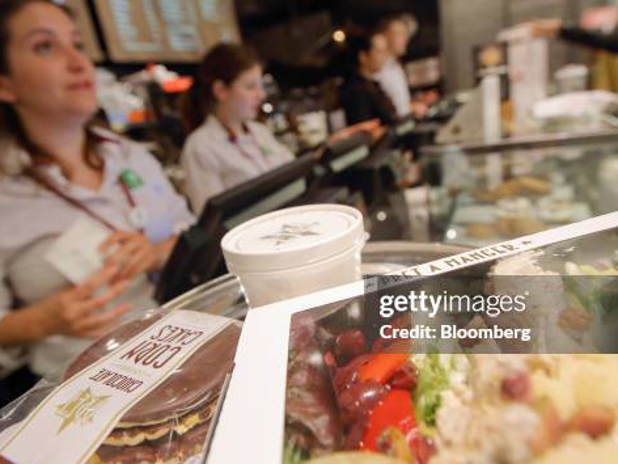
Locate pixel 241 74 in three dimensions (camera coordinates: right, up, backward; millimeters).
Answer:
(-417, 970, -2403)

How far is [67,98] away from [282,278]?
1266 millimetres

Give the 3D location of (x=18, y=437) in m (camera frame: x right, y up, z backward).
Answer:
(-0.29, -0.20, -0.38)

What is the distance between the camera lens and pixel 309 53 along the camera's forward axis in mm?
7335

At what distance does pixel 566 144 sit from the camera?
165cm

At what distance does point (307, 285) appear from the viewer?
506mm

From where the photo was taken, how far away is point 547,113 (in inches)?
90.9

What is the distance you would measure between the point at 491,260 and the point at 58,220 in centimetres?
132

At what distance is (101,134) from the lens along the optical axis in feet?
5.18

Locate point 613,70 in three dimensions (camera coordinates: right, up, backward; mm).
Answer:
(3187, 1700, -4278)

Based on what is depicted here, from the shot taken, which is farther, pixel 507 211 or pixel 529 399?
pixel 507 211

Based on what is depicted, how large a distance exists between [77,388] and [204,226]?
0.36 meters

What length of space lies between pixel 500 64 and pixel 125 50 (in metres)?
3.65

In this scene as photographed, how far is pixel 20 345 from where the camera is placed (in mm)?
1196

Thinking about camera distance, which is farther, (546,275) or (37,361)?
(37,361)

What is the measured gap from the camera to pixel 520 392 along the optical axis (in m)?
0.33

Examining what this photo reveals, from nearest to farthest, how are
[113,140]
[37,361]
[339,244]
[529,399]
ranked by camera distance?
[529,399]
[339,244]
[37,361]
[113,140]

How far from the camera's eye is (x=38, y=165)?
4.27 feet

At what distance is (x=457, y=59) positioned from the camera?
553 cm

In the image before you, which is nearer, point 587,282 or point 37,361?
point 587,282

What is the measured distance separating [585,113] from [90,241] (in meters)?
2.47

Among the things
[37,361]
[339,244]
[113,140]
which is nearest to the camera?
[339,244]

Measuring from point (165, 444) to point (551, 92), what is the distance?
406cm
